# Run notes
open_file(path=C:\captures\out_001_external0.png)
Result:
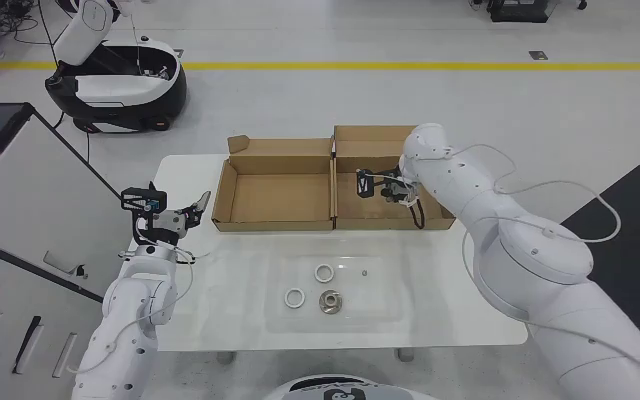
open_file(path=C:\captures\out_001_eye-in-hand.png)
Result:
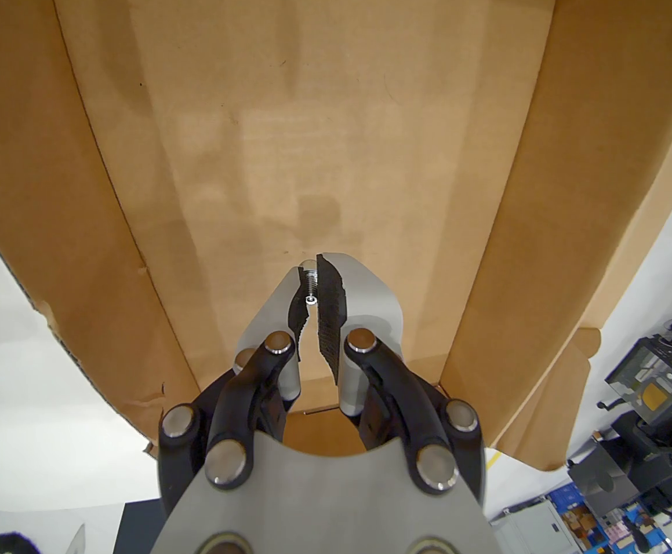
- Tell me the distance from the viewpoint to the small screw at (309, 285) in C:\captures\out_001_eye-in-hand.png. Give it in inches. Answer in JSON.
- {"estimate_in": 4.9}
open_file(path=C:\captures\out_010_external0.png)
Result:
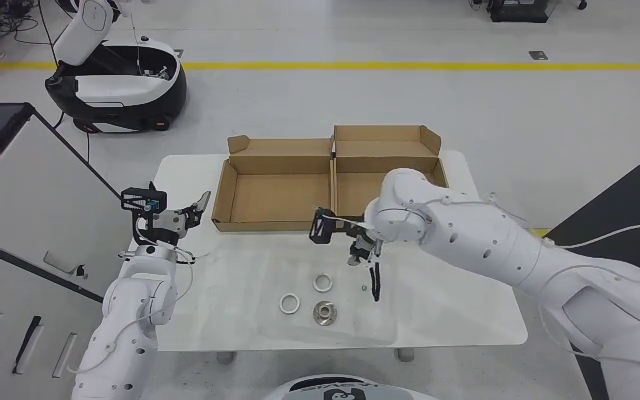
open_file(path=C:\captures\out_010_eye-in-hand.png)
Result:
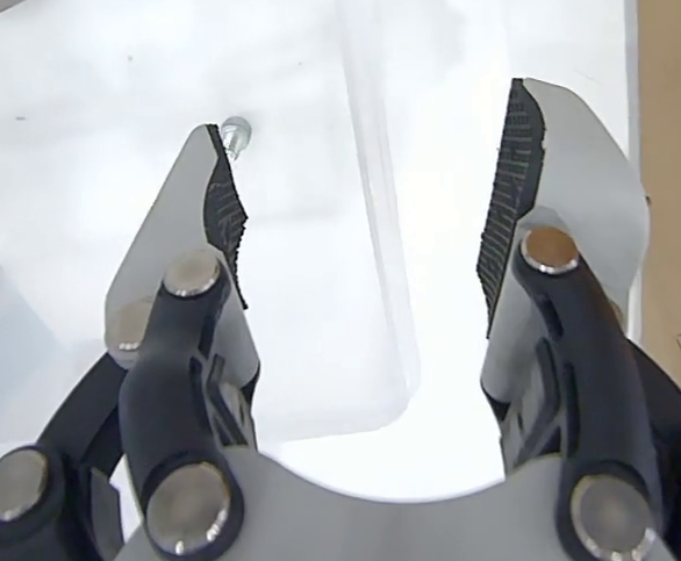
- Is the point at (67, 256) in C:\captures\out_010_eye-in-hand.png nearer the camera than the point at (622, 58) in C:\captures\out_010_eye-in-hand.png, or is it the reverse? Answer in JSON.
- {"estimate": "point at (622, 58) in C:\\captures\\out_010_eye-in-hand.png"}
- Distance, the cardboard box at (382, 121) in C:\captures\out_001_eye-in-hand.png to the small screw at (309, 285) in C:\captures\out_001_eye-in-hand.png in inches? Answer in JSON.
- {"estimate_in": 3.3}
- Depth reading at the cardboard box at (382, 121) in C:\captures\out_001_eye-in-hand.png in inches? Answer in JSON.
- {"estimate_in": 5.0}
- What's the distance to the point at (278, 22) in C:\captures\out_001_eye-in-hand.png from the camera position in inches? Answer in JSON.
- {"estimate_in": 3.9}
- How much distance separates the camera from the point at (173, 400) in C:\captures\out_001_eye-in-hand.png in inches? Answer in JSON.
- {"estimate_in": 5.9}
